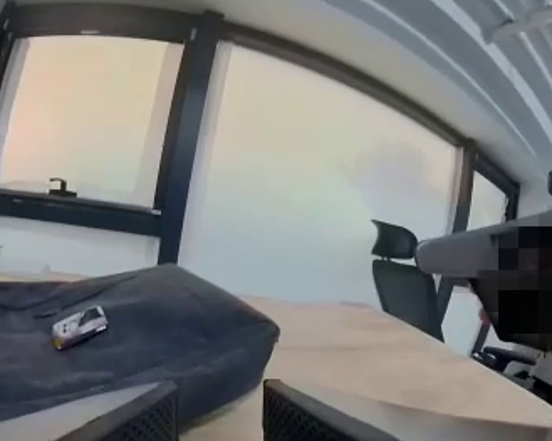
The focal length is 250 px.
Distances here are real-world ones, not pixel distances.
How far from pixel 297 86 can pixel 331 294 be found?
0.946m

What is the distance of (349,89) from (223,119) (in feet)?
2.104

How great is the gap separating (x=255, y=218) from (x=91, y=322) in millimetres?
822

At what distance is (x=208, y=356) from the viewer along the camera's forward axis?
0.758 feet

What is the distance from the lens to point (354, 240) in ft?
4.001

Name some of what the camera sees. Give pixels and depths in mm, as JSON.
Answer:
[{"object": "backpack", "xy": [61, 381], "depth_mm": 146}]

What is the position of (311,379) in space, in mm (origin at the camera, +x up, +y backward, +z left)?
(-225, -326, -60)

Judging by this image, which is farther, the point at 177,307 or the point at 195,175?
the point at 195,175

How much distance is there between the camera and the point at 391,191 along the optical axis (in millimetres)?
1310

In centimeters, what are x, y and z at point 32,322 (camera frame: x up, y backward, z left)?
(-12.6, -21.5, 31.0)

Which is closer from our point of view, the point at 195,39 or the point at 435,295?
the point at 195,39

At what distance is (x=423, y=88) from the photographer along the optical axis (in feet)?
3.777

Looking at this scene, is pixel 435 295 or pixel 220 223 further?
pixel 435 295

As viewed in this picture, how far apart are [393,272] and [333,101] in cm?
78.6

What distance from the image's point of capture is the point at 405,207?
1353 millimetres

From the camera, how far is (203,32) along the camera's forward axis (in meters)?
0.856

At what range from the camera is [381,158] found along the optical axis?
1.280 metres

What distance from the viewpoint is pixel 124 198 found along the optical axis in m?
0.854
